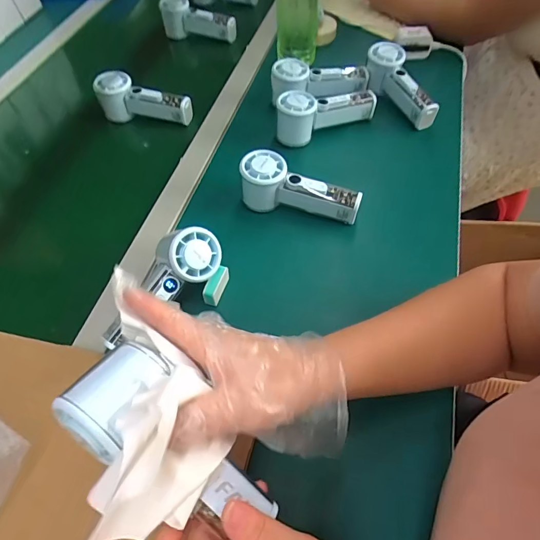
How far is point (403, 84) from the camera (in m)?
0.607
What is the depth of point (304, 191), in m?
0.485
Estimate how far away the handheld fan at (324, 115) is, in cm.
59.8
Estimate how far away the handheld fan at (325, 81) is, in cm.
64.8
